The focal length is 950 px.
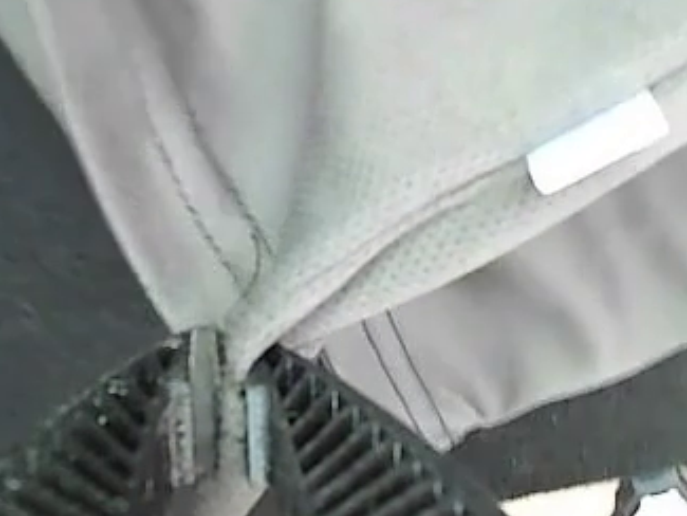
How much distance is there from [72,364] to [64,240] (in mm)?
33

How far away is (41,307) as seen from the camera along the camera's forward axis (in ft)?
0.739

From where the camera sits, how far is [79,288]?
22.3 cm

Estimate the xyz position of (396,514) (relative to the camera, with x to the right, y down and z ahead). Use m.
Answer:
(0.005, 0.026, 0.097)

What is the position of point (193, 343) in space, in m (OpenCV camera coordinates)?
(-0.021, 0.012, 0.131)

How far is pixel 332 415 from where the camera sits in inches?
4.57

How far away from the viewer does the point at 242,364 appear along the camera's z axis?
0.436 ft

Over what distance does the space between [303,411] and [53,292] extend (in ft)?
0.400

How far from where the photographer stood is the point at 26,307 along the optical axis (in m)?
0.225

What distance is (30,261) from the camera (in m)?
0.220

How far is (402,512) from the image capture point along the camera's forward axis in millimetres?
97

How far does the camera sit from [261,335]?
0.437 feet

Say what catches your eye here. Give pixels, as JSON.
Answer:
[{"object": "small white tag", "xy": [595, 142]}]
